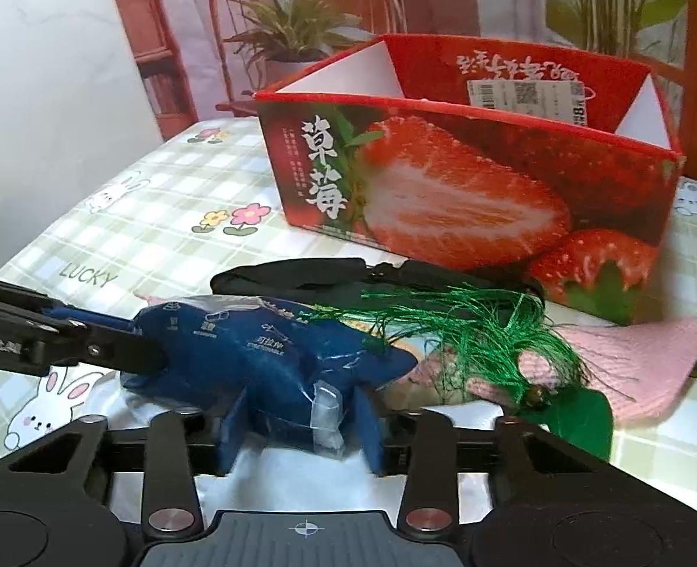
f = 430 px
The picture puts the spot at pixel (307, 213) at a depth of 0.388 m.
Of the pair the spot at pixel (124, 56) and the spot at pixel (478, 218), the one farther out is the spot at pixel (124, 56).
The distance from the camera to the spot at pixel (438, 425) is 0.088 m.
